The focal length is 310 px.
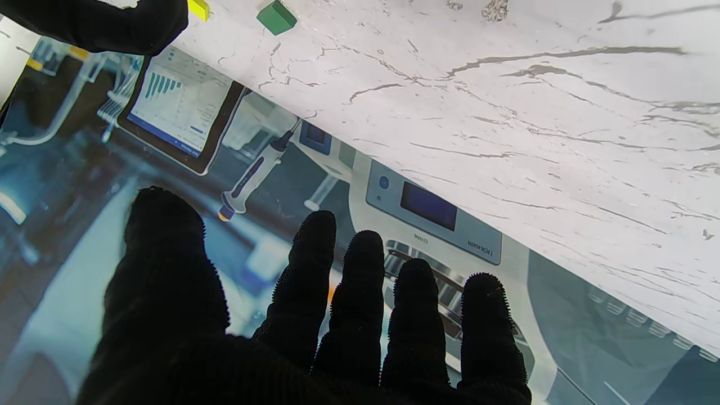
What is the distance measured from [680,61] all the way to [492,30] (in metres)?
0.064

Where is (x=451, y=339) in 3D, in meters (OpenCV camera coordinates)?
(0.204, 0.253, 0.609)

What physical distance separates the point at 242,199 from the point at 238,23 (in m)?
0.479

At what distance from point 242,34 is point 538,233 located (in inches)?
15.79

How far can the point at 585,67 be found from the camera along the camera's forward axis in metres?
0.120

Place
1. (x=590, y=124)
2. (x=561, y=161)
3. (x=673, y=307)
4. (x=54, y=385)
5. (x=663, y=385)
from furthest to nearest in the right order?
(x=54, y=385) → (x=663, y=385) → (x=673, y=307) → (x=561, y=161) → (x=590, y=124)

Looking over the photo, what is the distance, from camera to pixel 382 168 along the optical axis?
70.3 cm

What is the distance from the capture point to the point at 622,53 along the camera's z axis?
0.105 meters

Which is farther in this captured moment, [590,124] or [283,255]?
[283,255]

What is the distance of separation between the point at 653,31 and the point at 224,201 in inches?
29.94

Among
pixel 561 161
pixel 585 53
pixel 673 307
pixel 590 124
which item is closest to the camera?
pixel 585 53

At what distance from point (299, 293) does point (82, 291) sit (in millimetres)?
923

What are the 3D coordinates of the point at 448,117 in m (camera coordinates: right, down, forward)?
(0.073, -0.069, 0.226)

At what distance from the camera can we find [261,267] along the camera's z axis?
0.699 meters

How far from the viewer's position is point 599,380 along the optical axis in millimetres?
552

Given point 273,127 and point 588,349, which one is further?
point 273,127

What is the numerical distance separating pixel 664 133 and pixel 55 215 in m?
1.135

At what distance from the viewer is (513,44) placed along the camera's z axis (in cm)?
13.1

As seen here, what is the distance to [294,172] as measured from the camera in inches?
28.86

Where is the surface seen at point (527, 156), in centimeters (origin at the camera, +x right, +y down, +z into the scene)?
(12.2, -3.8, 21.0)

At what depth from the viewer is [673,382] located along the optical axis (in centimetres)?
52.8

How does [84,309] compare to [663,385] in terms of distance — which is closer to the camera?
[663,385]

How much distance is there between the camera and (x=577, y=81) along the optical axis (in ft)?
0.420
